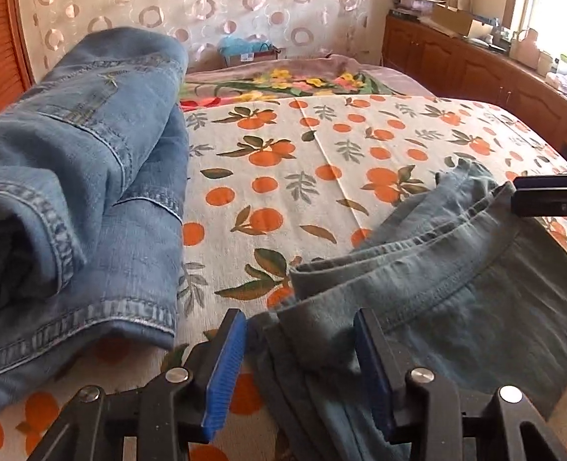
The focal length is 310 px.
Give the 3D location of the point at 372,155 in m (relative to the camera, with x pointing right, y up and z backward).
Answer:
(0.076, 0.065, -0.252)

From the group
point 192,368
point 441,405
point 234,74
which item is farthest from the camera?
point 234,74

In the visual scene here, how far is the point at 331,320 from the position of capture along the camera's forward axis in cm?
11.8

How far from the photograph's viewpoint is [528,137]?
1.071 ft

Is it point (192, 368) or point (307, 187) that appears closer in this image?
point (192, 368)

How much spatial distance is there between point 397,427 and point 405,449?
5.5 cm

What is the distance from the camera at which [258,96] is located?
946mm

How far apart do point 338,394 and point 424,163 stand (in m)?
0.215

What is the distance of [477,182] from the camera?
0.639 feet

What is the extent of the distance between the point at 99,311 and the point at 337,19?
84.57 inches

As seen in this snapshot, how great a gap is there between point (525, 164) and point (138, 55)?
41.2 cm

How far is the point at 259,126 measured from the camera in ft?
0.933

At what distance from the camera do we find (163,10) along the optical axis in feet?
4.378

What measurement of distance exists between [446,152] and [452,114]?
12.0 centimetres

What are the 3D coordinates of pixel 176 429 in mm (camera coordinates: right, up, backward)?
(-25, -45, -57)

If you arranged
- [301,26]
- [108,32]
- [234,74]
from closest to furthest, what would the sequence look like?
[108,32] → [234,74] → [301,26]

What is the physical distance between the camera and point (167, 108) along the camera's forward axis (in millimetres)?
187

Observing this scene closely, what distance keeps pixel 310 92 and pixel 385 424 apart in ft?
3.491

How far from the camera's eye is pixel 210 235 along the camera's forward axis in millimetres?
186

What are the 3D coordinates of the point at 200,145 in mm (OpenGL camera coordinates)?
(-74, 75, -259)

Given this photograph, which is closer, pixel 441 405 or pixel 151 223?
pixel 441 405

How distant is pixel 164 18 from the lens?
53.98 inches

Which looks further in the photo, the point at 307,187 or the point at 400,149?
the point at 400,149
